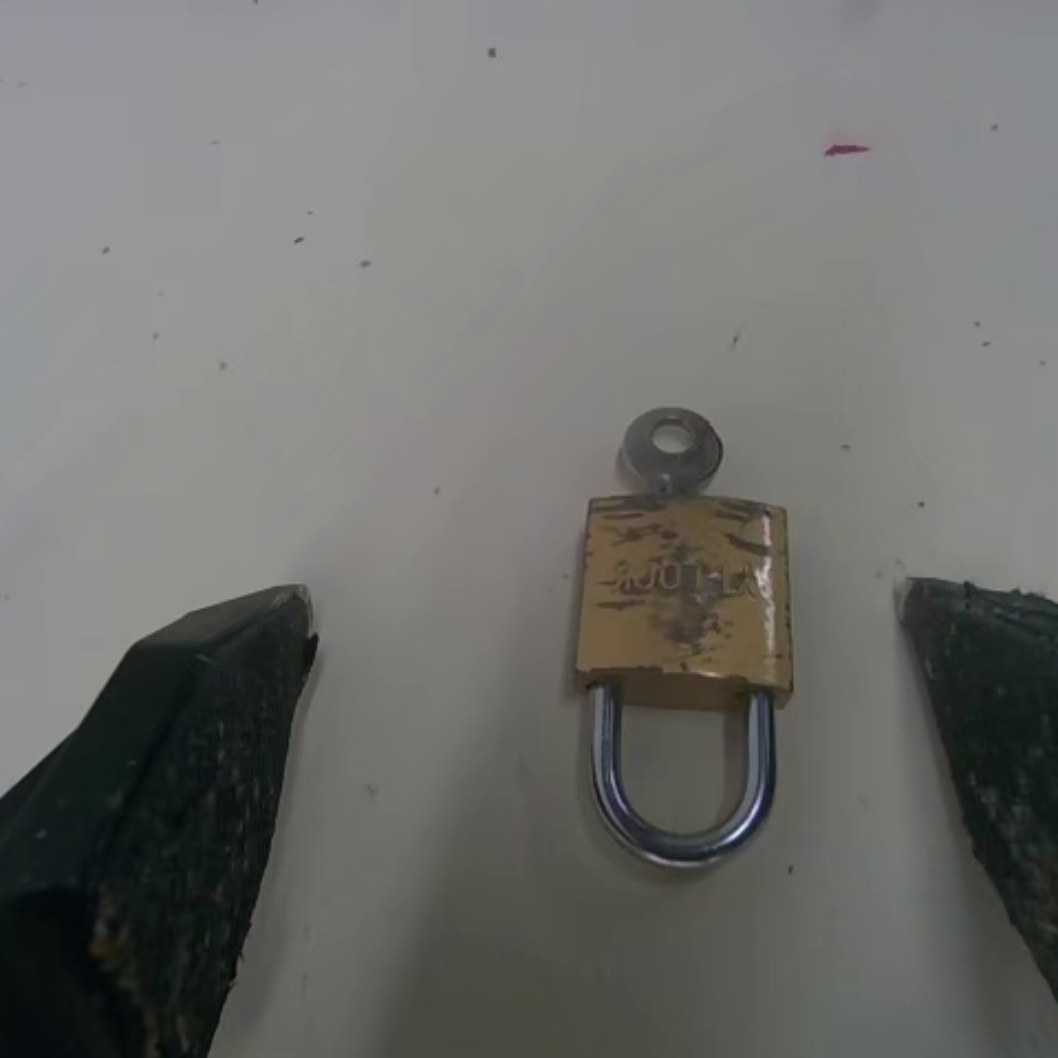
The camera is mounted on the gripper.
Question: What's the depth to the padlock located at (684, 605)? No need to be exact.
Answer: approximately 10 centimetres

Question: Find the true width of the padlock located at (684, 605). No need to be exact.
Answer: approximately 2 centimetres

